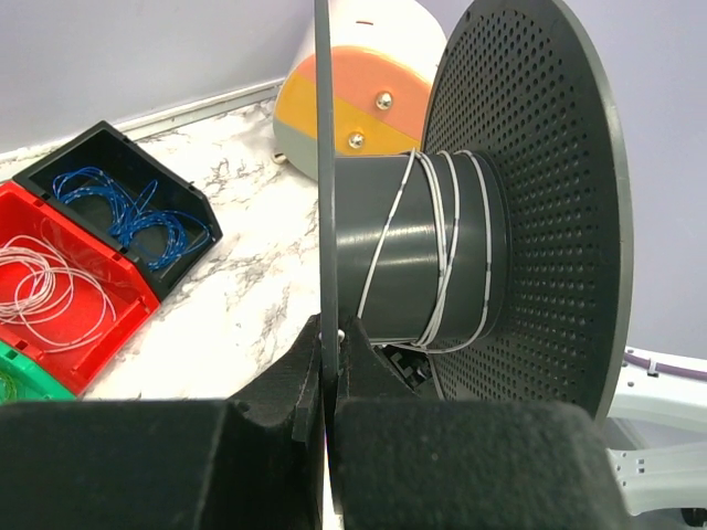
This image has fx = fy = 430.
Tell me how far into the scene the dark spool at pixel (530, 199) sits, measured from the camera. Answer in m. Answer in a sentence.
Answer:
As far as I can tell, the dark spool at pixel (530, 199) is 0.14 m from the camera.
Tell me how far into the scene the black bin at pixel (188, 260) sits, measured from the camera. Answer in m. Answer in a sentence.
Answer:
As far as I can tell, the black bin at pixel (188, 260) is 0.51 m from the camera.
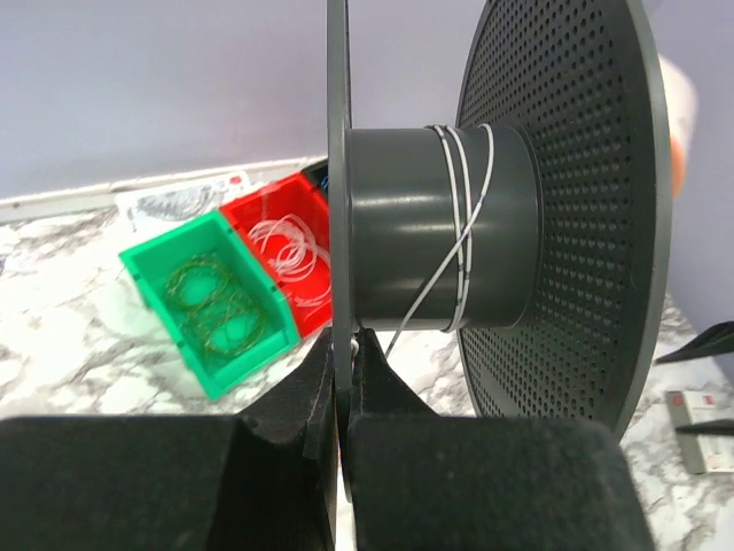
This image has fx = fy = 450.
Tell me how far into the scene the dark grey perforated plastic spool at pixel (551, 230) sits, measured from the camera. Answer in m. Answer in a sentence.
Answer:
As far as I can tell, the dark grey perforated plastic spool at pixel (551, 230) is 0.14 m from the camera.
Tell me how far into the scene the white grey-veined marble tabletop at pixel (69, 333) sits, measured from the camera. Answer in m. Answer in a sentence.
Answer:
As far as I can tell, the white grey-veined marble tabletop at pixel (69, 333) is 0.50 m from the camera.
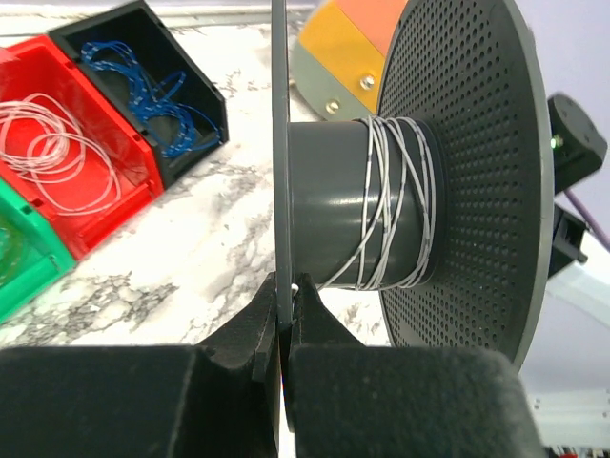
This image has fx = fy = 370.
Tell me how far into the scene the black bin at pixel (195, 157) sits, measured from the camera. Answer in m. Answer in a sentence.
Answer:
As far as I can tell, the black bin at pixel (195, 157) is 0.46 m from the camera.
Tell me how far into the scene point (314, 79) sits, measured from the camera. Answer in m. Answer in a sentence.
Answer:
As far as I can tell, point (314, 79) is 0.58 m from the camera.
